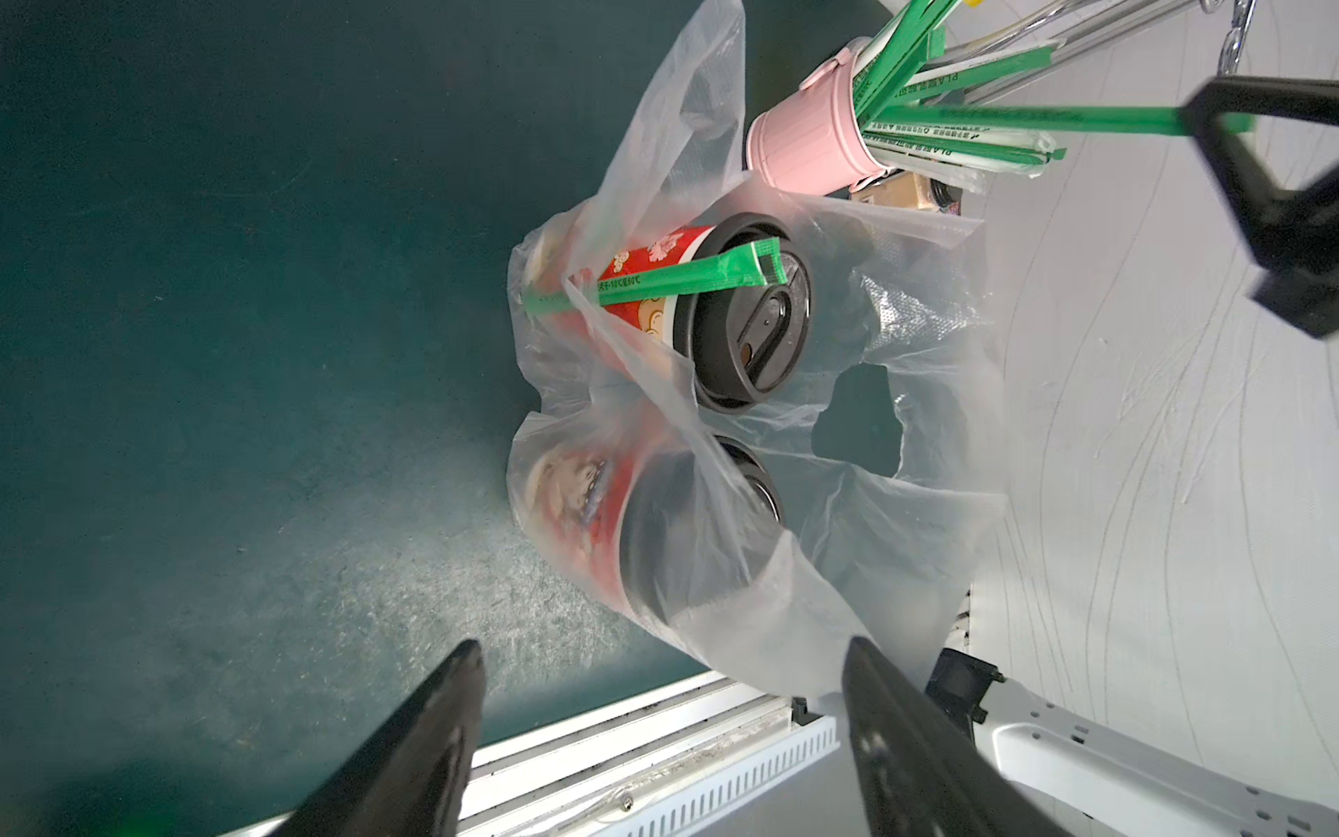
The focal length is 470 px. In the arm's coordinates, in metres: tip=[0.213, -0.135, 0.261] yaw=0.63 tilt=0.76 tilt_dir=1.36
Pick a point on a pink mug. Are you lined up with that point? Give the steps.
Pink mug: at (796, 145)
Where the gripper would land, going straight down: (438, 497)
Gap right in the image ≈ 0.273 m
Gap up in the image ≈ 0.266 m
Image right, in the arm's axes = (cos(yaw), sin(yaw)) = (cos(0.63), sin(0.63)) = (0.808, 0.589)
Image up, in the arm's axes = (-sin(yaw), cos(yaw)) = (-0.589, 0.808)
Move = gap right · image right + gap up · image up = 0.273 · (0.808, 0.589) + 0.266 · (-0.589, 0.808) = (0.064, 0.376) m
Goal = tip + move = (0.213, -0.135) + (0.064, 0.376) = (0.277, 0.241) m
Distance to move = √(0.064² + 0.376²) = 0.381 m
Lined up (within 0.02 m)? 0.381 ≥ 0.02, so no
